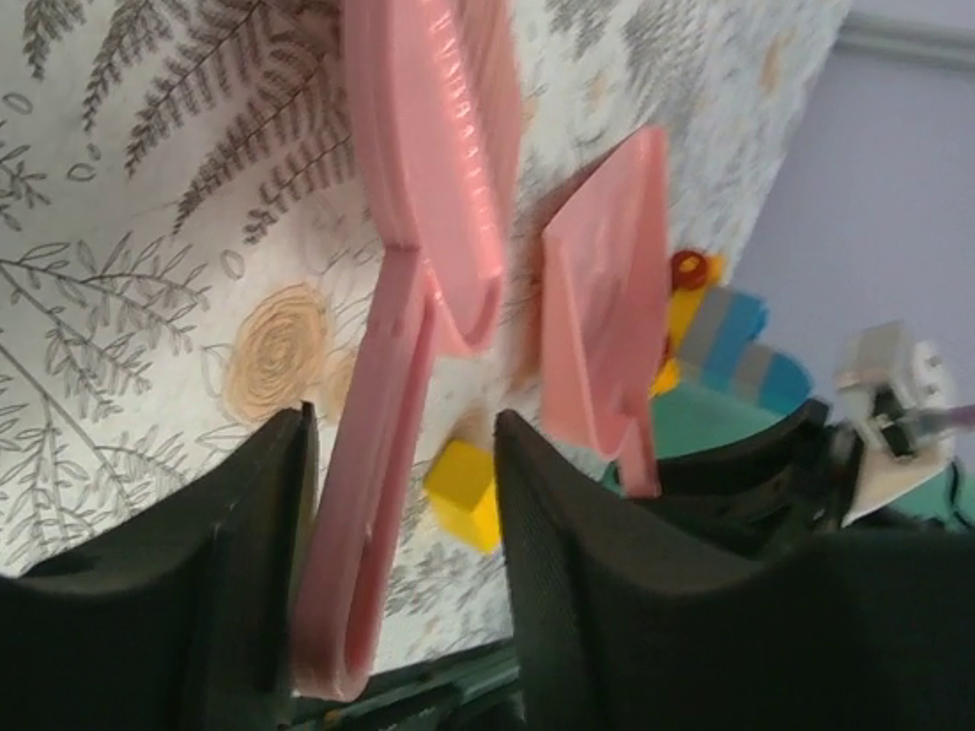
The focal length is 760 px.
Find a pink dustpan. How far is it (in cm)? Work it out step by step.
Pixel: (607, 227)
Edge pixels: (605, 160), (605, 457)
Apparent span = 457 - 160 = 297 px
Actual span ≈ 14.2 cm
Distance = focal length · actual span / apparent span = 760 · 14.2 / 297 = 36.3 cm
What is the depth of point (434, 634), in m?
0.392
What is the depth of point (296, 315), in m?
0.204
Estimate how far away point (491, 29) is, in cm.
19.8
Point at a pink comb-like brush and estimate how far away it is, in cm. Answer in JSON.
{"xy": [430, 59], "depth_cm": 16.1}
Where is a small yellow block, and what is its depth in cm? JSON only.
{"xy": [460, 475], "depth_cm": 31.0}
